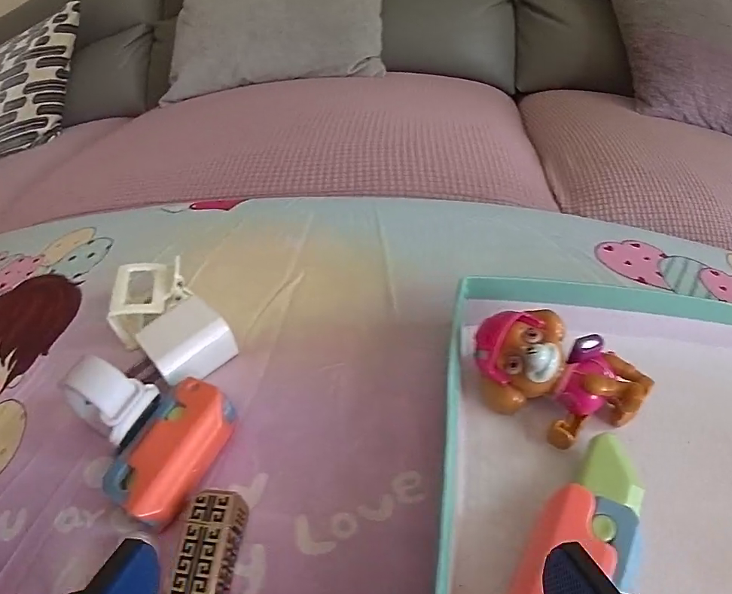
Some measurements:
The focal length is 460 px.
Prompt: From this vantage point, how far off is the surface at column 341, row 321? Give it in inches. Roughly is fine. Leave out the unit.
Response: 10

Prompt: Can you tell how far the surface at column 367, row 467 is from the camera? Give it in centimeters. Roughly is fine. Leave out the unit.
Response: 18

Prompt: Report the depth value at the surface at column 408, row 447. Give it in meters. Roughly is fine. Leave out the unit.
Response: 0.19

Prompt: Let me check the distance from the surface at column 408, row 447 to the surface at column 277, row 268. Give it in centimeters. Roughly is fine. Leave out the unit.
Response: 15

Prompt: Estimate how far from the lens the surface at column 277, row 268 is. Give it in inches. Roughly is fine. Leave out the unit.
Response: 12

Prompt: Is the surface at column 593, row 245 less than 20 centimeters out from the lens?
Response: No

